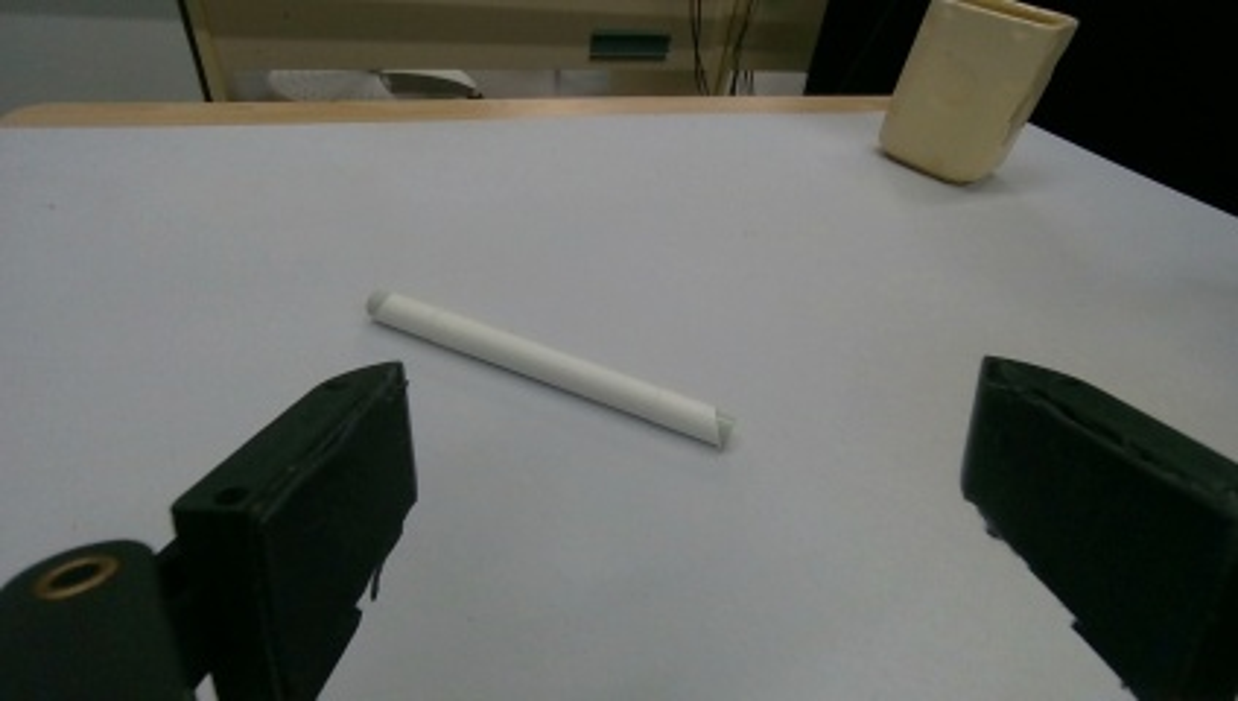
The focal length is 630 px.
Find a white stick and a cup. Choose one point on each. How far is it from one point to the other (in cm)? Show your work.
White stick: pixel (474, 340), depth ≈ 23.7 cm
Cup: pixel (991, 45), depth ≈ 39.8 cm
Offset in the image plane ≈ 34.8 cm
Depth offset = 39.8 - 23.7 = 16.1 cm
Distance = √(offset in the image plane² + depth offset²) = √(34.8² + 16.1²) = 38.3 cm
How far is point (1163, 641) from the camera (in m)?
0.063
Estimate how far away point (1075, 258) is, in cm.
38.9
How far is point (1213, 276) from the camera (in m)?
0.398
